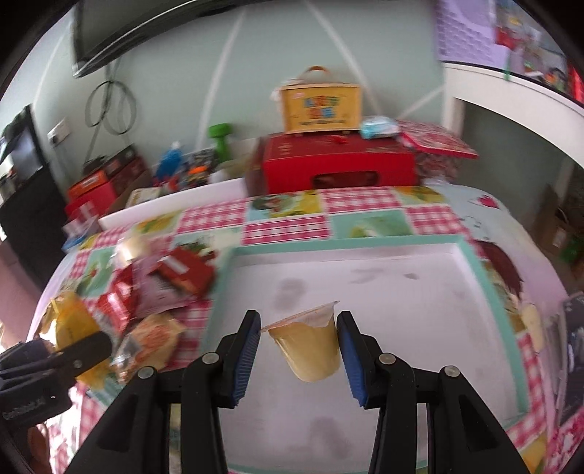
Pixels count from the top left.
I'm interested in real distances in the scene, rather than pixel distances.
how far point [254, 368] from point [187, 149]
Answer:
685 mm
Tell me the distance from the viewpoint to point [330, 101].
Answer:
451 mm
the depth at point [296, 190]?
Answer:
441 mm
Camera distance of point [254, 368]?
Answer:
184 mm
